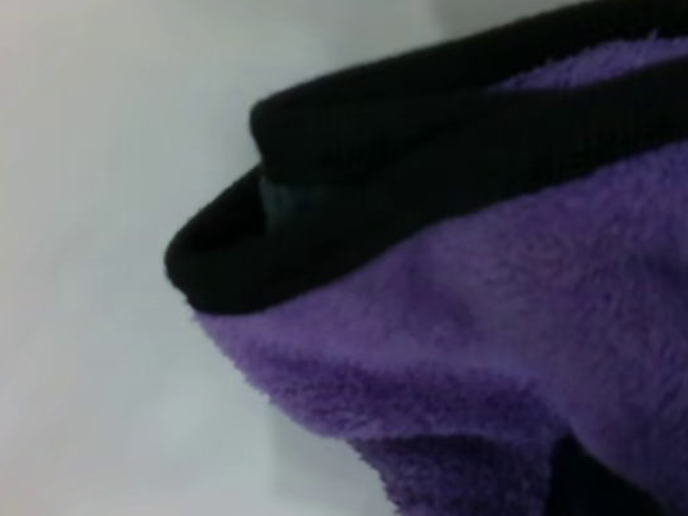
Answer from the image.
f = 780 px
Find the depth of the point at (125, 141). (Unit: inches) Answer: 5.0 in or so.
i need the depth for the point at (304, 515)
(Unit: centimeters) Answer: Close to 14.0 cm.
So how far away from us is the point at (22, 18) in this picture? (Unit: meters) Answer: Maybe 0.128 m.
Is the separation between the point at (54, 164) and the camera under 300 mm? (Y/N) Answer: Y.
